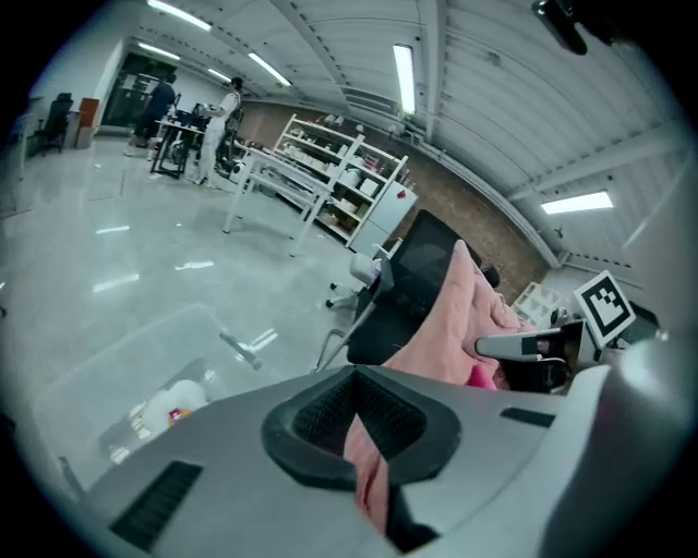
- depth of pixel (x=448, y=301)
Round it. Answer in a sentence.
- The camera is 1 ft from pixel (x=448, y=301).
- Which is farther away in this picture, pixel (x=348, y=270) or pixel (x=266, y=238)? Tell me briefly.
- Pixel (x=348, y=270), by depth.
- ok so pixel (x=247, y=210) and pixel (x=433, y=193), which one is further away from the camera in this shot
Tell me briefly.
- Farther: pixel (x=433, y=193)
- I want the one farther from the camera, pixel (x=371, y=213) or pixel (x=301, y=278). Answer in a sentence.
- Pixel (x=371, y=213) is the farther one.
